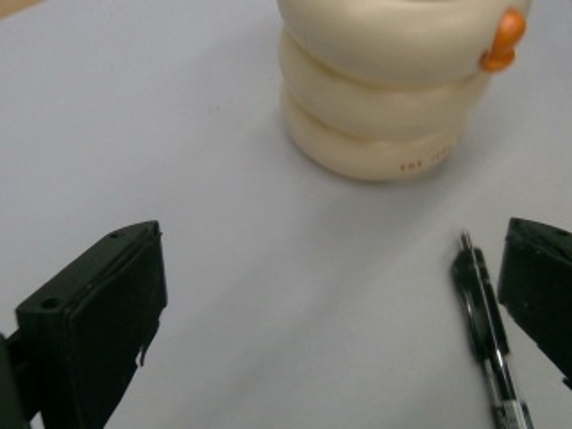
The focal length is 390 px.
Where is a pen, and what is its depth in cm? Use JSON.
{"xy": [469, 265], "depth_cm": 18.0}
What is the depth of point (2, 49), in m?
0.27
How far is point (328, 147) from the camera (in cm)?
19.1
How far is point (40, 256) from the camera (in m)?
0.19
